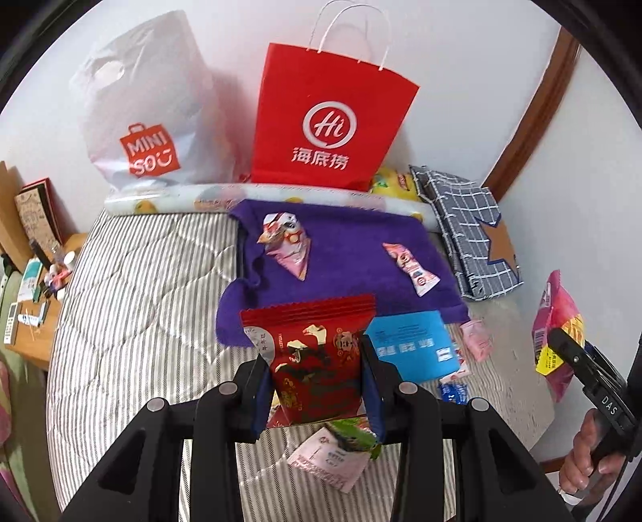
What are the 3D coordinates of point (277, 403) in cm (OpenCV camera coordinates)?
(-1.8, 5.8, 10.3)

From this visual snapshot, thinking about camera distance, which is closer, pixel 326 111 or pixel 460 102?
pixel 326 111

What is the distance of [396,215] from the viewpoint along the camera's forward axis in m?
0.436

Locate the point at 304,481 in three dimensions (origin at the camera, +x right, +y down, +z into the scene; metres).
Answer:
(-0.013, 0.210, 0.190)

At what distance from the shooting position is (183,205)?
332 mm

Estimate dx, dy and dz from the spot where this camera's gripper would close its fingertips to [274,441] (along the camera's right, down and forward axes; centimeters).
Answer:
(-4.4, 13.3, 8.0)

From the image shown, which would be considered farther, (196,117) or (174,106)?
(196,117)

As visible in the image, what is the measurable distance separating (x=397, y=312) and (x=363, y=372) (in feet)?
0.869

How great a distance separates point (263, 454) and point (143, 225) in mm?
370

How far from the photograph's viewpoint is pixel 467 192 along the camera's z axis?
20.54 inches

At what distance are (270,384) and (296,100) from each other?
1.193ft

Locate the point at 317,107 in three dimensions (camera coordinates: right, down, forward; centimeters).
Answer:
(0.0, -25.6, 30.6)

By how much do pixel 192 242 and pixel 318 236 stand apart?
19.9 cm

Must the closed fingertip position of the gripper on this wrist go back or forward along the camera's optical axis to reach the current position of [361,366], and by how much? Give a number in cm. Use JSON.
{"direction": "back", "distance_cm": 3.4}

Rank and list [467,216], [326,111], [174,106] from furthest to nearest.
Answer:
[467,216] → [326,111] → [174,106]

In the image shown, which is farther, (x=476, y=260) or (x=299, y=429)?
(x=476, y=260)

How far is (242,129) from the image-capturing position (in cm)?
39.1

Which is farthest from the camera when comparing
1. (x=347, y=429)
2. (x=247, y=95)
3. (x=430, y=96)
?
(x=430, y=96)

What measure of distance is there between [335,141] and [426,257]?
10.06 inches

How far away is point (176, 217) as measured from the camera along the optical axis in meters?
0.348

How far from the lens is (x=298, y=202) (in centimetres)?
38.0

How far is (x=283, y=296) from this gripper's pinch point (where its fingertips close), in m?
0.188

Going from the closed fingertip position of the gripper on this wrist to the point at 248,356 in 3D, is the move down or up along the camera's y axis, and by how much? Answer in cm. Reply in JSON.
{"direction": "down", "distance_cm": 5.4}

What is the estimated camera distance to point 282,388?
0.303ft

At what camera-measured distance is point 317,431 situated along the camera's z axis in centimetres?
20.9

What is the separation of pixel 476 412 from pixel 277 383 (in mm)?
75

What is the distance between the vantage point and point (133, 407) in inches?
7.22
